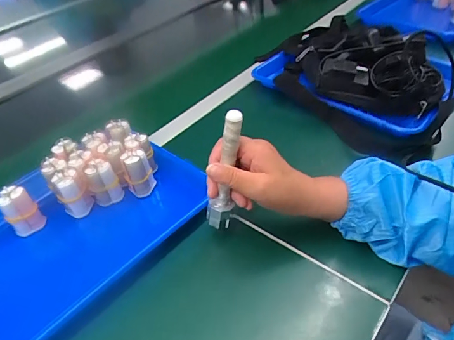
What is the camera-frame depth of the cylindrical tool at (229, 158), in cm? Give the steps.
Opposite edges: (240, 111), (217, 228)
Actual size across the line of sight ~ 13.2 cm
Size in the image = sqrt((240 - 217)**2 + (228 - 111)**2) = 119 px
Focal length ~ 360 px
Distance = focal length * actual size / size in the image = 360 * 13.2 / 119 = 39.9 cm
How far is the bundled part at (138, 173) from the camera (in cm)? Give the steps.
Opposite edges: (130, 151), (146, 196)
Actual size across the line of sight ~ 6.7 cm
Size in the image = sqrt((146 - 130)**2 + (196 - 151)**2) = 48 px
Distance = focal length * actual size / size in the image = 360 * 6.7 / 48 = 50.2 cm
